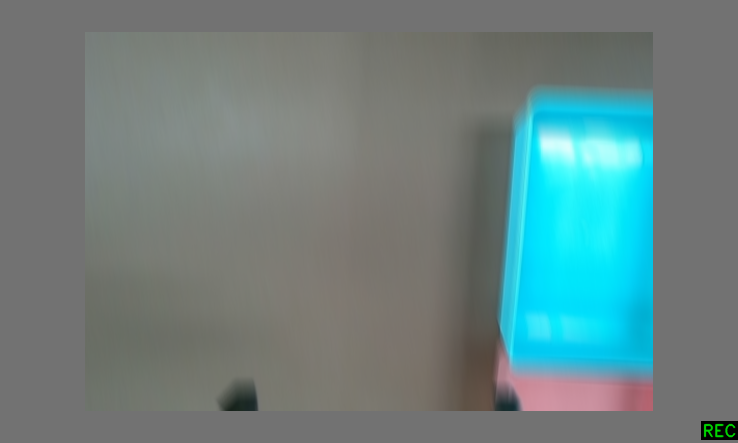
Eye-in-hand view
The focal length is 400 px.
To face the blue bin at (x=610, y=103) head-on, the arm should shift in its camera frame up.
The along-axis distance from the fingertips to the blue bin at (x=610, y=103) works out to 12 inches.
